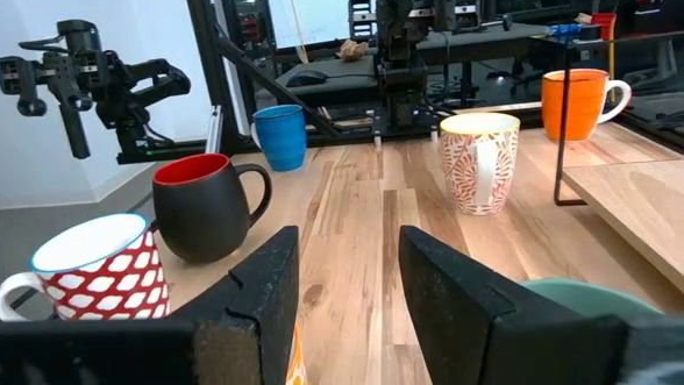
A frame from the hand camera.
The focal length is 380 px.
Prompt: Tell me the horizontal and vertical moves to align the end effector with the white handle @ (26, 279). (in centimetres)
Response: left 22.3 centimetres, then down 10.8 centimetres

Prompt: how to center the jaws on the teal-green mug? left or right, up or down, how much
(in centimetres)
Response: right 12.9 centimetres, then down 7.1 centimetres

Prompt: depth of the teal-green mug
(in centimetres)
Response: 19.1 centimetres

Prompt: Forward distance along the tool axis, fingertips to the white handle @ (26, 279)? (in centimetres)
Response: 13.0 centimetres

